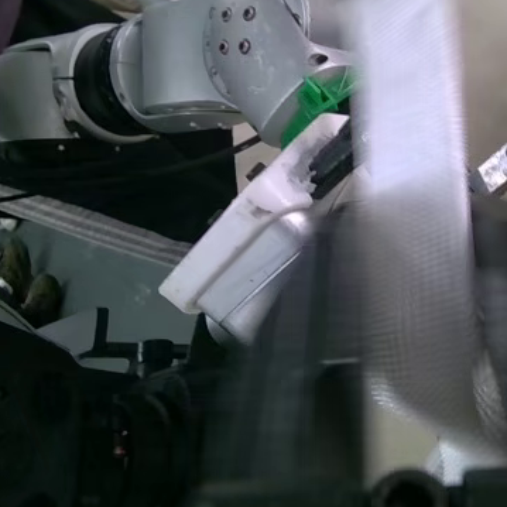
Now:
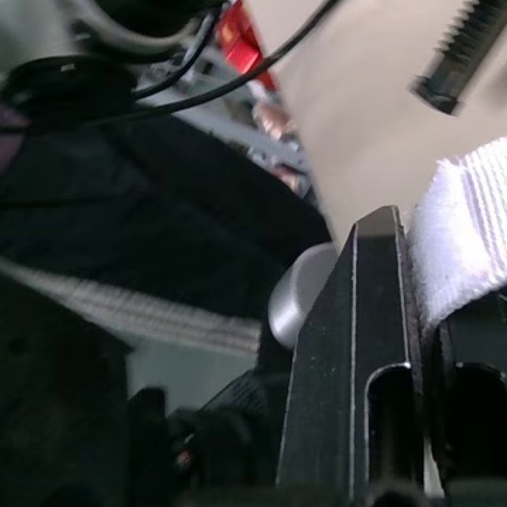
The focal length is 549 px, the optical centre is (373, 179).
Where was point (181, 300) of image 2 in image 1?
[137, 223]
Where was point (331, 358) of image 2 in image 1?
on the gripper
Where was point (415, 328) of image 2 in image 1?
on the gripper
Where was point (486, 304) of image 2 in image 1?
on the gripper
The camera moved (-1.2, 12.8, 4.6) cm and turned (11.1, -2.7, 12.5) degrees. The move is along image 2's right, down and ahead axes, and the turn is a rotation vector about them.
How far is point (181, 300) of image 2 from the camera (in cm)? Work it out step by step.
Same point in image 1: (137, 223)
Lens distortion: small
Corrected for the turn = (137, 223) rotated by (-11.1, 2.7, -12.5) degrees = (184, 380)
Shift in y = 380 - 300 = 80 px
Pixels from centre = 380 - 179 = 201 px
Depth = (focal length · move down - pixels from centre · move ahead) / shift = (549 · 12.8 - 201 · 4.6) / 80 = (7027.2 - 924.6) / 80 = 6102.6 / 80 = 76.3 cm
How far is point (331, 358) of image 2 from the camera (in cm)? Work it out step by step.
Same point in image 1: it moves with the camera, so can't triangulate
Depth ≈ 6.3 cm
